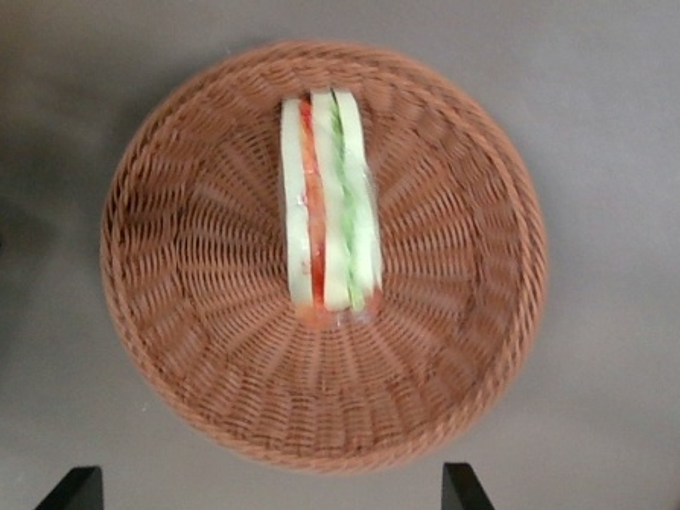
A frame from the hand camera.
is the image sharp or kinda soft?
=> It's a bit soft and grainy, but the main objects are still easy to make out.
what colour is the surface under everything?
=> The surface is grey.
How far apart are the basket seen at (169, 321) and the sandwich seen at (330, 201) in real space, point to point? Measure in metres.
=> 0.175
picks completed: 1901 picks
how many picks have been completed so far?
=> 1901 picks have been completed.
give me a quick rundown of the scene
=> A round reddish-brown woven basket sits on a plain grey surface, seen from above. Inside it is a wrapped sandwich with white bread and red and green fillings. Two dark gripper tips show at the bottom edge.
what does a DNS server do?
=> It translates domain names into IP addresses so computers can find each other on a network.
